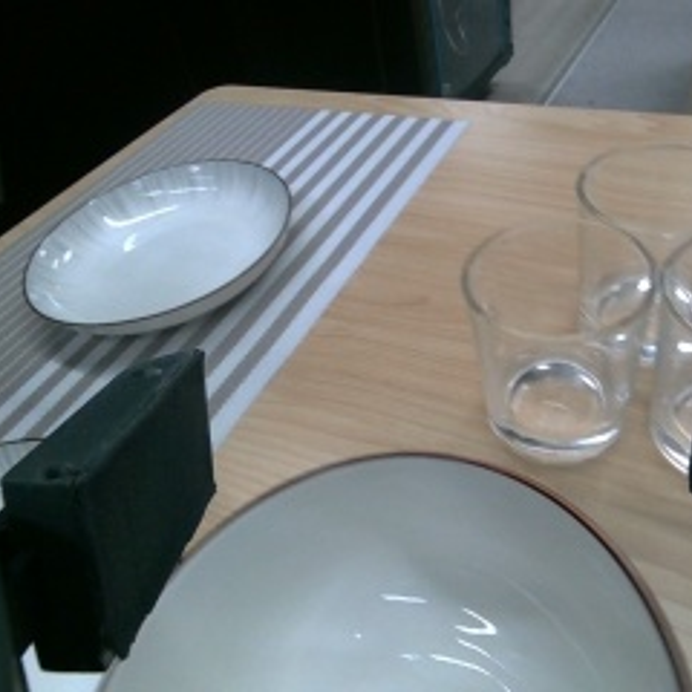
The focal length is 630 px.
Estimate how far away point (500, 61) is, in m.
1.967
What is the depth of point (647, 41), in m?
2.104
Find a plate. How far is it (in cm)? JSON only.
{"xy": [168, 243], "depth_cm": 46.0}
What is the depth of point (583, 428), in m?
0.259
